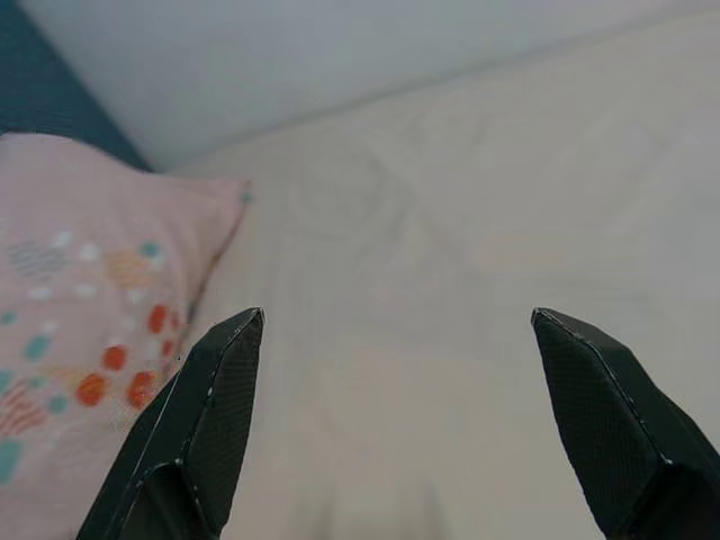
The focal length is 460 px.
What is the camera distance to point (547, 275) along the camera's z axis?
0.523 metres

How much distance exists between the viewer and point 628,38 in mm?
884

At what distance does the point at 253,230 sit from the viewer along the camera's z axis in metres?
0.808

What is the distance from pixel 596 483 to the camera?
0.271ft

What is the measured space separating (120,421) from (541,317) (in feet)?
1.780

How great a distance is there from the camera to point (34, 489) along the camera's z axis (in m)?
0.424

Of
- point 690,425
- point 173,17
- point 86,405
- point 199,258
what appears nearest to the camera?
point 690,425

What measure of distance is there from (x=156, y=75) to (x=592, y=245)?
88.0 cm

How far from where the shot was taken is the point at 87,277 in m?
0.548

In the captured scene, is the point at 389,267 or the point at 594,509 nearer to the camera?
the point at 594,509

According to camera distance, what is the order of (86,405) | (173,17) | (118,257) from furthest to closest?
(173,17) → (118,257) → (86,405)

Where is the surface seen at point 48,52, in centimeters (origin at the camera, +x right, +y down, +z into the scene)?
(-60.7, -41.1, 87.4)

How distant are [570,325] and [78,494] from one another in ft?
1.756

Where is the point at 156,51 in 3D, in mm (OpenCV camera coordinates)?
(-410, -427, 901)

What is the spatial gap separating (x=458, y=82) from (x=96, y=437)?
2.843ft

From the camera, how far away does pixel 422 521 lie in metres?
0.378

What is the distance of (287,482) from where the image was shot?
443 mm

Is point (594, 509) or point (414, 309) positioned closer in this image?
point (594, 509)

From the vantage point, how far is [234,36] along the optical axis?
87.9 cm

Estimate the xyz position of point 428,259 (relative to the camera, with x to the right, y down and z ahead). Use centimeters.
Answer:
(8.9, -0.6, 60.1)

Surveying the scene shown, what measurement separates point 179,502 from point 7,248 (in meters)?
0.599

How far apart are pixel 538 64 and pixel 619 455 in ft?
3.251

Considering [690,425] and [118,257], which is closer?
[690,425]
